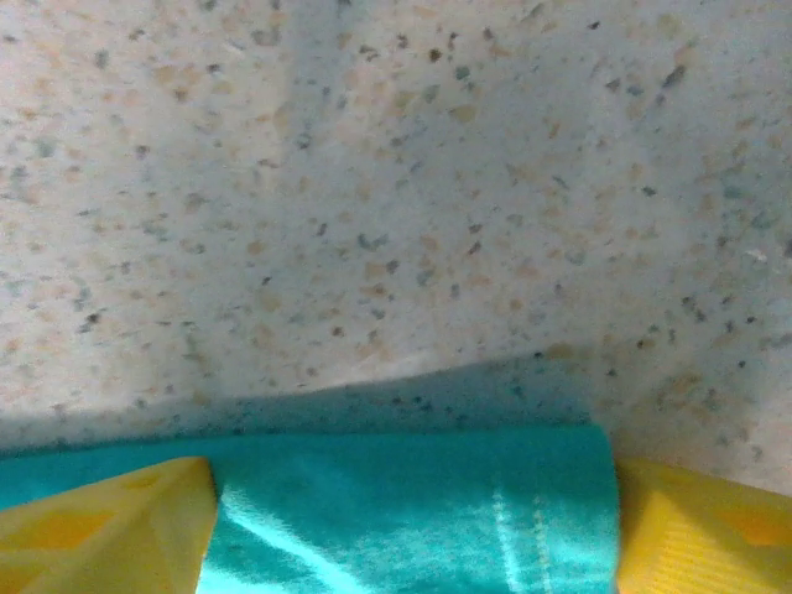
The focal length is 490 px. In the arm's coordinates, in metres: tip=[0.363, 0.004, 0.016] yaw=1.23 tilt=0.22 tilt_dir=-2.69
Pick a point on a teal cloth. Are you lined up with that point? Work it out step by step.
Teal cloth: at (510, 510)
Spot straight below the gripper: (405, 481)
Error right in the image ≈ 0.020 m
Error up in the image ≈ 0.002 m
Image right, in the arm's axes = (cos(yaw), sin(yaw)) = (cos(1.23), sin(1.23)) = (0.334, 0.942)
Image up, in the arm's axes = (-sin(yaw), cos(yaw)) = (-0.942, 0.334)
Move = error right * image right + error up * image up = 0.020 * (0.334, 0.942) + 0.002 * (-0.942, 0.334) = (0.005, 0.020) m
Goal = tip + move = (0.363, 0.004) + (0.005, 0.020) = (0.368, 0.024) m
Length of the move = sqrt(0.005^2 + 0.020^2) = 0.021 m
Lined up (within 0.02 m)? 0.021 >= 0.02, so no
